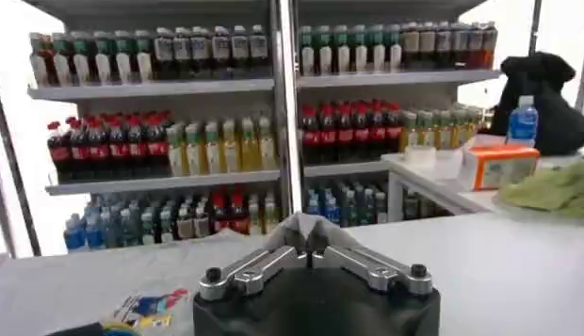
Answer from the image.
Q: Tell me how far into the scene point x=333, y=35 sits, measured from the camera.
A: From where the picture was taken, point x=333, y=35 is about 4.1 ft away.
Q: the depth at point x=283, y=15?
A: In camera coordinates, point x=283, y=15 has a depth of 3.5 ft.
Q: Quick one: point x=214, y=106 or point x=102, y=127, which is farther out from the camera?
A: Of the two, point x=102, y=127 and point x=214, y=106, the farther is point x=214, y=106.
Q: What's the distance to point x=19, y=178 from the camera position?
A: Seen from the camera, point x=19, y=178 lies at a depth of 3.6 ft.
Q: I want to know how far point x=19, y=178 is from point x=283, y=15.
A: The distance separating point x=19, y=178 and point x=283, y=15 is roughly 3.5 ft.
Q: How far away does point x=111, y=37 sit from the point where this was shot?
A: From where the picture was taken, point x=111, y=37 is about 3.9 ft away.
